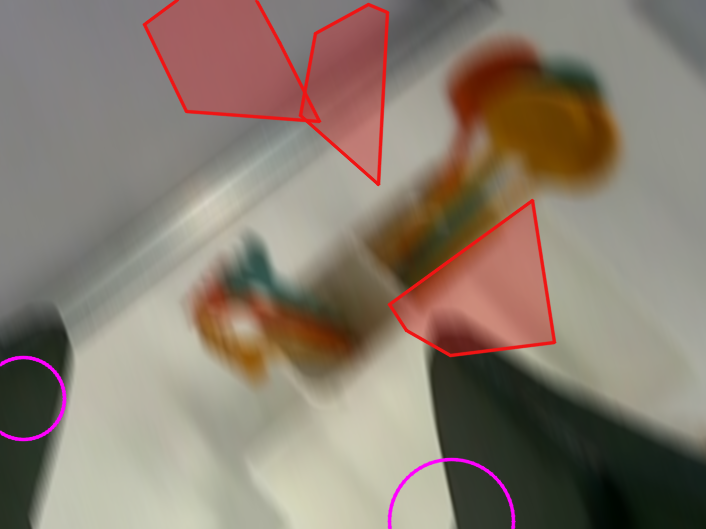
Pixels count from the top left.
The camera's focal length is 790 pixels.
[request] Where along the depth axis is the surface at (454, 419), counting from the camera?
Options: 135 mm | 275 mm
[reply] 135 mm
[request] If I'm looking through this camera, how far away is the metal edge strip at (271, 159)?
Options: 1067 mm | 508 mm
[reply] 508 mm
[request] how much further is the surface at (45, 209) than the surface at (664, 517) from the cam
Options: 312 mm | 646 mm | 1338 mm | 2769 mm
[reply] 312 mm
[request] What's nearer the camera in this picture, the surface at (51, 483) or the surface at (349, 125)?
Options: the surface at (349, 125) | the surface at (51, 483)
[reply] the surface at (51, 483)
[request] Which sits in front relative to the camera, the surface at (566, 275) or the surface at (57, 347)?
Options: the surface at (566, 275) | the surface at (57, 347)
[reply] the surface at (57, 347)
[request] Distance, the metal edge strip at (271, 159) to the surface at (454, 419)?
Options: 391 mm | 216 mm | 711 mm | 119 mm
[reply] 391 mm
